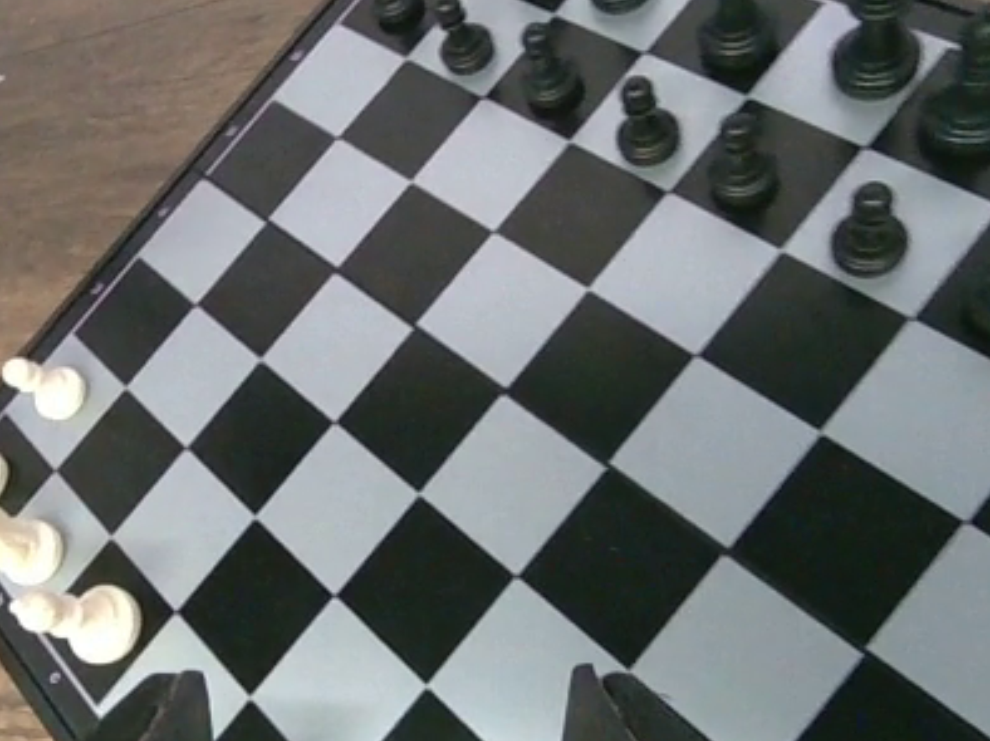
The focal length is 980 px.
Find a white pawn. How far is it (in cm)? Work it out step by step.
Position in the image: (59, 388)
Opposite edges: (6, 384), (83, 397)
Size in pixels = √((83 − 6)² + (397 − 384)²) = 78 px
Real size ≈ 2.2 cm
Depth = focal length × real size / size in pixels = 980 × 2.2 / 78 = 27.6 cm
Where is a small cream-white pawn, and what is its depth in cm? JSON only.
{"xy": [99, 621], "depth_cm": 24.5}
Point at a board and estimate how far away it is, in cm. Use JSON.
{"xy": [461, 413], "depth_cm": 24.1}
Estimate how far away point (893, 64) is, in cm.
22.2
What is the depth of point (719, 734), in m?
0.19
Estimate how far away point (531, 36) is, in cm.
24.6
